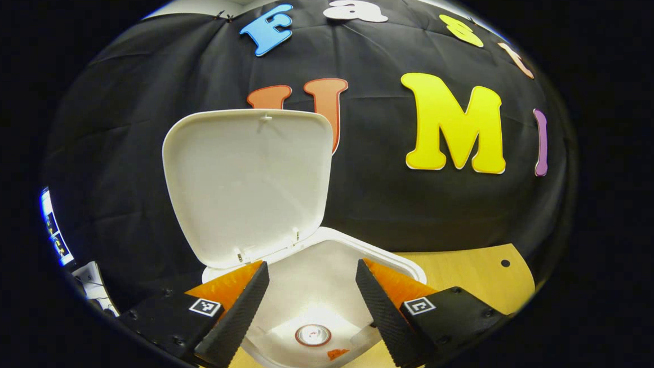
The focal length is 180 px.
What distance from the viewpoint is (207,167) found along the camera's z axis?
4.77 inches

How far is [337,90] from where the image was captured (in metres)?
0.417

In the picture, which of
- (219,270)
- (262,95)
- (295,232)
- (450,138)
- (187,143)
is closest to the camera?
(187,143)

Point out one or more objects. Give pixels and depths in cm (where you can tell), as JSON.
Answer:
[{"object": "small orange scrap", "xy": [337, 353]}, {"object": "pop can", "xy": [313, 335]}, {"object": "white desktop bin", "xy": [317, 276], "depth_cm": 24.8}]

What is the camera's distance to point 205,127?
10.8 centimetres

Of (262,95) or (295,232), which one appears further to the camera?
(262,95)

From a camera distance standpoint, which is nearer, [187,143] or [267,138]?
[187,143]

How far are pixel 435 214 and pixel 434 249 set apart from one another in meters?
0.172

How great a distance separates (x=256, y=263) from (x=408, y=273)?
0.151 metres

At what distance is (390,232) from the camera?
49.7 centimetres

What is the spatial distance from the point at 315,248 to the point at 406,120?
1.296 feet

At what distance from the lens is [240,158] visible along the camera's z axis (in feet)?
0.467

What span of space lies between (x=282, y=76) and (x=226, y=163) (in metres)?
0.463

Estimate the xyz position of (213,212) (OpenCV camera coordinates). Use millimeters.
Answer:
(-100, 28, 135)

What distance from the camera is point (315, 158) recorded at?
0.210 metres

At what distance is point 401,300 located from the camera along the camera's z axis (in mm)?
74

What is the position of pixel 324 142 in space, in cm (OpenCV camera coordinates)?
(-0.2, -5.7, 21.1)

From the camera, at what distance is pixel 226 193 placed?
14.1cm
